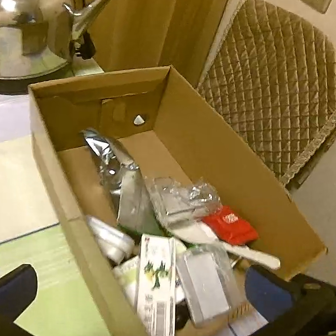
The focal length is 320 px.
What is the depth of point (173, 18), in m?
0.717
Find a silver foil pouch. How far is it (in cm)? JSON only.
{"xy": [122, 175], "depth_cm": 36.8}
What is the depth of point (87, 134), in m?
0.414
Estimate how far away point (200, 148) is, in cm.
43.4
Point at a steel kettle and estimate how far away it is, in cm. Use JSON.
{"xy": [20, 30], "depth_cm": 42.5}
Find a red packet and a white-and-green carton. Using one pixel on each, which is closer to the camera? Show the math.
Red packet: pixel (229, 224), depth ~ 36.4 cm
White-and-green carton: pixel (159, 277), depth ~ 29.8 cm
Compare the depths: 29.8 < 36.4
Closer to the camera: white-and-green carton
